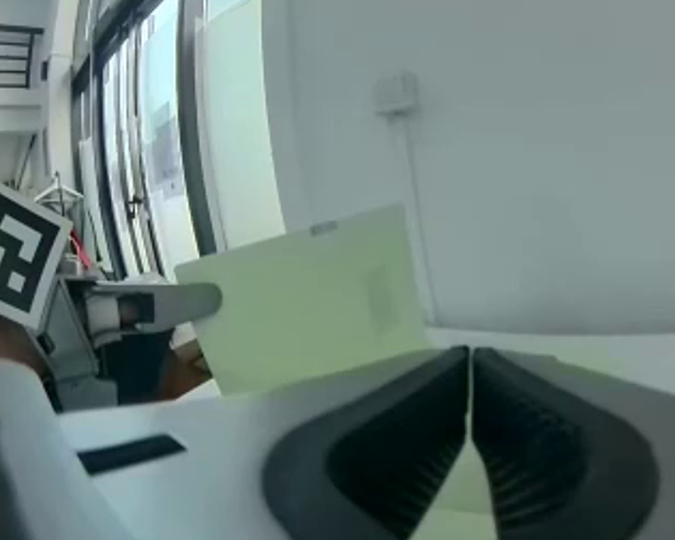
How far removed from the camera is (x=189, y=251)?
1942mm

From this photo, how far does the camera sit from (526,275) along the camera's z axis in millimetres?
542

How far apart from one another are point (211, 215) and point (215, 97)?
0.57m

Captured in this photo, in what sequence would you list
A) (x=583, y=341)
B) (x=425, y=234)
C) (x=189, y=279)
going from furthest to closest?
(x=425, y=234) → (x=583, y=341) → (x=189, y=279)

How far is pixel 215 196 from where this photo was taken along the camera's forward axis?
169.3 cm

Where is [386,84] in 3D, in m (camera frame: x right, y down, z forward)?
(0.076, -0.364, 0.577)

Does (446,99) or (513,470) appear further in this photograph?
(446,99)

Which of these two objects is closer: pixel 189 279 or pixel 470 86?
pixel 189 279

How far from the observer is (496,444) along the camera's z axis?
0.309 ft

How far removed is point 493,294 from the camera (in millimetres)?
599

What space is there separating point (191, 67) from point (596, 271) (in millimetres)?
1953

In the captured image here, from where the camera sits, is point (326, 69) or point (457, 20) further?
point (326, 69)

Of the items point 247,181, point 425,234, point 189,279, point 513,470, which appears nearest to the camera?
point 513,470

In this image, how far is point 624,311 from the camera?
43.8cm

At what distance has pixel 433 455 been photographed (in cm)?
9.9

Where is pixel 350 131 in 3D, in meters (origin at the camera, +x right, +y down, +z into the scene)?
(0.014, -0.301, 0.691)

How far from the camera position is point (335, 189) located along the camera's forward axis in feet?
2.50

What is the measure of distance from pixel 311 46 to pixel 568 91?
607 millimetres

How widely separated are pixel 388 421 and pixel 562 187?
545 millimetres

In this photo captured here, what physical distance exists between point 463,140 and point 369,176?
22.9cm

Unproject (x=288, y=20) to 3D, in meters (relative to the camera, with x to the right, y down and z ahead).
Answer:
(-0.176, -0.605, 0.707)

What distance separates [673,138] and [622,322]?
357mm

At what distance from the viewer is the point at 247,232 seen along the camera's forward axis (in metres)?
1.60
